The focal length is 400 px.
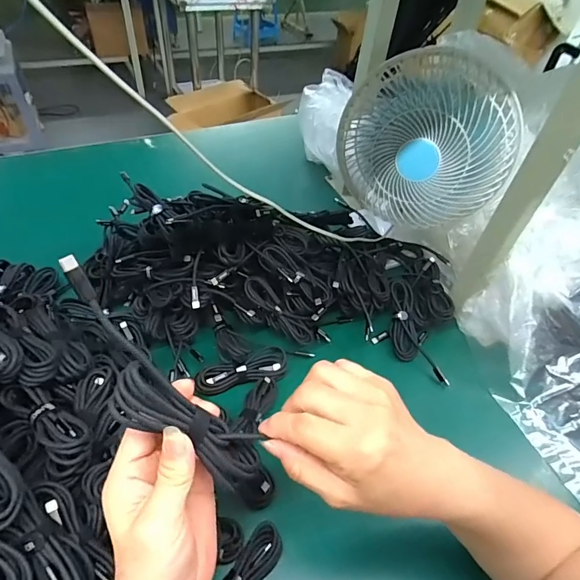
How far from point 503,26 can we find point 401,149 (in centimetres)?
231.3

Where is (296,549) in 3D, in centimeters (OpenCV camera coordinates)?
(0.8, 30.7, 47.2)

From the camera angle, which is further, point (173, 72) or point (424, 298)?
point (173, 72)

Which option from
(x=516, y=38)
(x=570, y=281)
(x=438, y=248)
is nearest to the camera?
(x=570, y=281)

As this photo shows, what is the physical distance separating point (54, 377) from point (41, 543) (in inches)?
5.56

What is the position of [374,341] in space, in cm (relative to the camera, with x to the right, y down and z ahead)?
(11.9, 7.2, 55.7)

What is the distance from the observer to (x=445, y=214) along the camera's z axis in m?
0.512

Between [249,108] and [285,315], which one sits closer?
[285,315]

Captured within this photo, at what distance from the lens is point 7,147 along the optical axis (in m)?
1.934

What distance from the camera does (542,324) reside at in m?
0.495

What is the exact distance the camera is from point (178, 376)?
1.607ft

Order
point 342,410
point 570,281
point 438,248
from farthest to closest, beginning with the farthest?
point 438,248, point 570,281, point 342,410

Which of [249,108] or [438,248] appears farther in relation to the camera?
[249,108]

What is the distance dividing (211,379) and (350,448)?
11.35 inches

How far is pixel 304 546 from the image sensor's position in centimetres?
47.1

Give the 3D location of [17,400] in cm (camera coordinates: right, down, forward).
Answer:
(-25.4, 10.3, 37.1)

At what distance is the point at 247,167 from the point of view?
861 millimetres

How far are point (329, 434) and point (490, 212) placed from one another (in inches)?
15.35

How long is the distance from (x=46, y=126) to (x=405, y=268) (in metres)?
2.478

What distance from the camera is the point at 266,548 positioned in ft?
1.218

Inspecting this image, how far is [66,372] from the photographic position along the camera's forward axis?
1.267 ft

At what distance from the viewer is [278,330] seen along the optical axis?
20.82 inches

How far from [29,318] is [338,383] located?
0.345 metres
